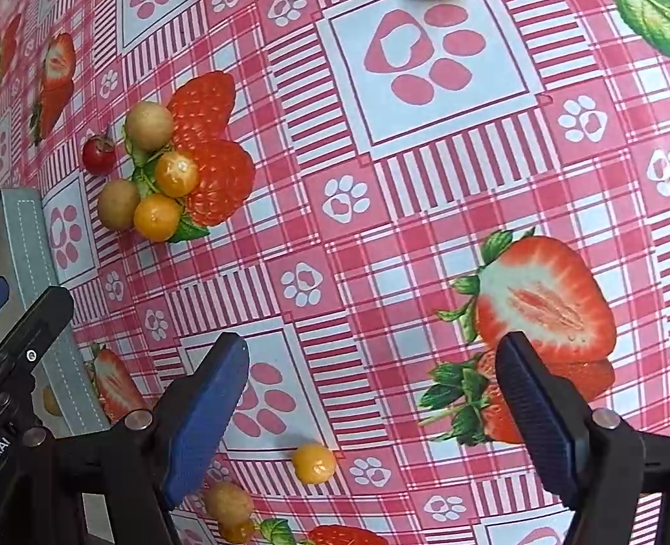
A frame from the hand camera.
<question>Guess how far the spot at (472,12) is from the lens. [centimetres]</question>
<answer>12.5 cm</answer>
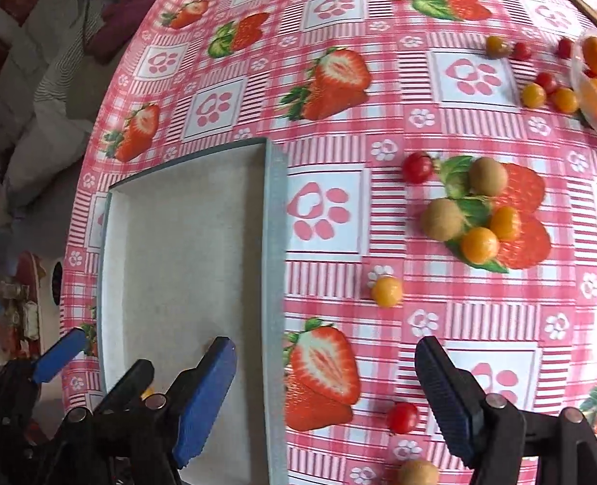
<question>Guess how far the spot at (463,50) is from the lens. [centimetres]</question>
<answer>19.3 cm</answer>
